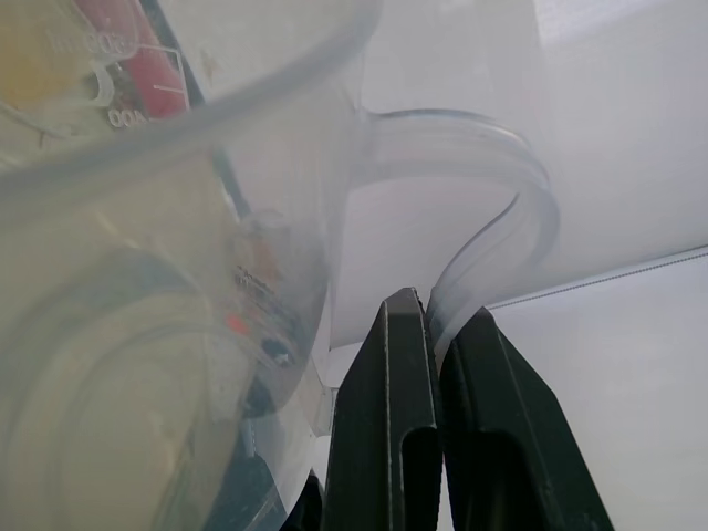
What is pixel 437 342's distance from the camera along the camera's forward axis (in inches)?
3.00

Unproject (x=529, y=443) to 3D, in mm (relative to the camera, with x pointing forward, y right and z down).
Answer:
(60, 25, 25)

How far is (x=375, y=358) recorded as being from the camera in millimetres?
71

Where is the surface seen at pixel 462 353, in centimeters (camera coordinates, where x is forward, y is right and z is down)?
(7.1, 1.9, 1.4)

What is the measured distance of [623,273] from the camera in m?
0.575

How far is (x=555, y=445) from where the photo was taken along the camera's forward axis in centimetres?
6.0

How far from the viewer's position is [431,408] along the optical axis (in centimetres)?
6.3

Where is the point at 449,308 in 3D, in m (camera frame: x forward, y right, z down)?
(0.079, 0.018, 0.008)

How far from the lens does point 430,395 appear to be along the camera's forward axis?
6.5cm

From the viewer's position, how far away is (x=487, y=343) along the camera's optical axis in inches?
2.83

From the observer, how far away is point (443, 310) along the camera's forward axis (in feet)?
0.260

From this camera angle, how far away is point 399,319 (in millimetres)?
77
